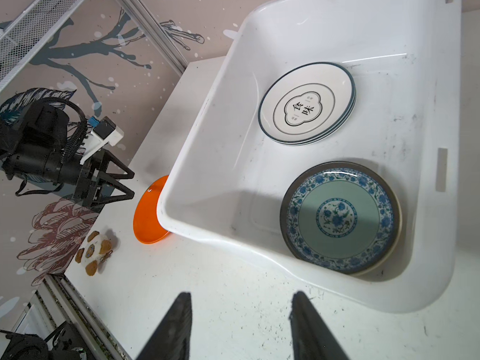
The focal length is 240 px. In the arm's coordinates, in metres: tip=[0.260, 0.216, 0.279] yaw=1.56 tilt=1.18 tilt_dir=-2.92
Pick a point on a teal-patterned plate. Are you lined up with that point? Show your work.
Teal-patterned plate: at (340, 214)
Where the gripper would land if it went straight down: (352, 339)
Offset right in the image ≈ 0.025 m (measured in the arm's xy plane; from this camera angle, the point appears left of the landing spot)
Offset up in the image ≈ 0.134 m
Image right, in the arm's axes = (cos(yaw), sin(yaw)) = (cos(1.56), sin(1.56)) = (0.011, 1.000)
Image up, in the arm's axes = (-sin(yaw), cos(yaw)) = (-1.000, 0.011)
Move = offset right × image right + offset up × image up = 0.025 × (0.011, 1.000) + 0.134 × (-1.000, 0.011) = (-0.134, 0.026) m
Goal = tip + move = (0.260, 0.216) + (-0.134, 0.026) = (0.126, 0.242) m
Distance to move = √((-0.134)² + 0.026²) = 0.136 m
Lined up (within 0.02 m)? 0.136 ≥ 0.02, so no
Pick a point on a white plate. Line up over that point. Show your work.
White plate: at (307, 102)
Where the gripper would land if it went straight down: (352, 339)
Offset right in the image ≈ 0.020 m (measured in the arm's xy plane; from this camera angle, the point appears left of the landing spot)
Offset up in the image ≈ 0.350 m
Image right, in the arm's axes = (cos(yaw), sin(yaw)) = (cos(1.56), sin(1.56)) = (0.011, 1.000)
Image up, in the arm's axes = (-sin(yaw), cos(yaw)) = (-1.000, 0.011)
Move = offset right × image right + offset up × image up = 0.020 × (0.011, 1.000) + 0.350 × (-1.000, 0.011) = (-0.350, 0.024) m
Goal = tip + move = (0.260, 0.216) + (-0.350, 0.024) = (-0.090, 0.240) m
Distance to move = √((-0.350)² + 0.024²) = 0.351 m
Lined up already (within 0.02 m)? 0.351 ≥ 0.02, so no
